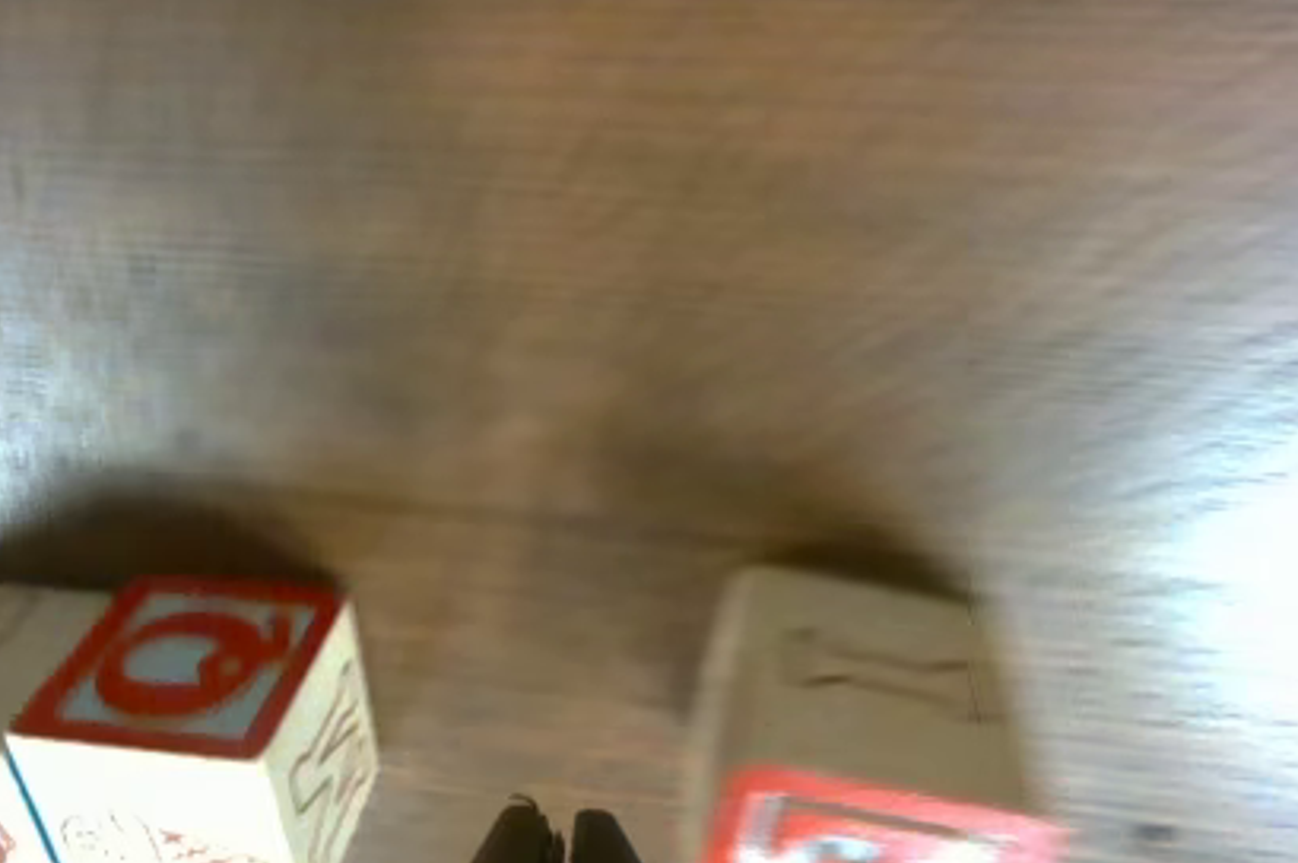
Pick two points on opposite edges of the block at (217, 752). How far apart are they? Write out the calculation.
Actual span ≈ 4.5 cm
Edge pixels: (15, 724), (373, 774)
Span in the image = √((373 - 15)² + (774 - 724)²) = 361 px
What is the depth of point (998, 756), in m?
0.096
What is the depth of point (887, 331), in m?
0.101
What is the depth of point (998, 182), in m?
0.092
